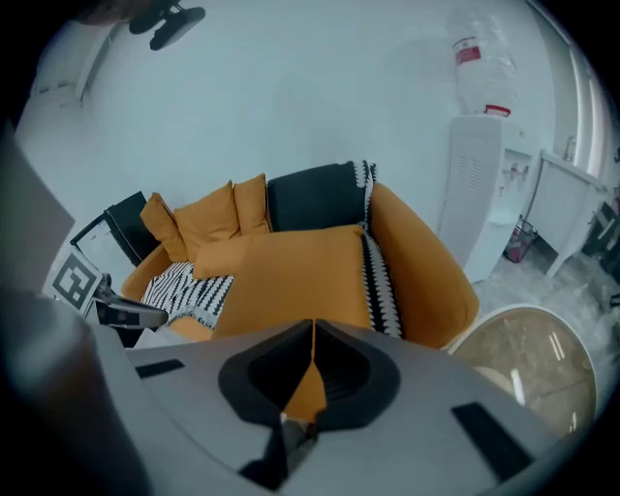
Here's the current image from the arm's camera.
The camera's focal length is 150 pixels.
the spot at [192, 150] camera depth - 61.5 cm
the spot at [422, 178] range from camera - 57.1 cm
depth reading for the spot at [375, 295] - 36.5 cm
the spot at [277, 295] or the spot at [395, 143] in front - The spot at [277, 295]
estimated depth of the spot at [418, 164] - 53.9 cm
depth reading for the spot at [414, 163] - 54.1 cm
spatial distance the spot at [192, 150] to the spot at [414, 163] - 117.7 cm
true distance the spot at [375, 295] to the spot at [277, 295] - 25.4 cm
